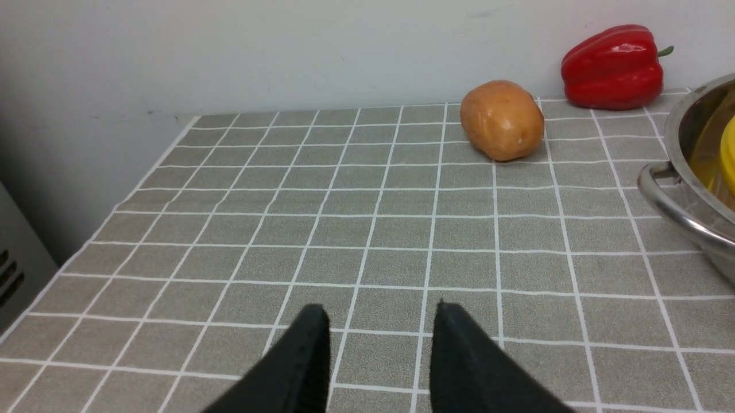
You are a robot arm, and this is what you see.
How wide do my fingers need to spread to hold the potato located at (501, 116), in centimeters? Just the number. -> 6.2
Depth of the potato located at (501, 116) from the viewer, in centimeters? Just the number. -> 43.0
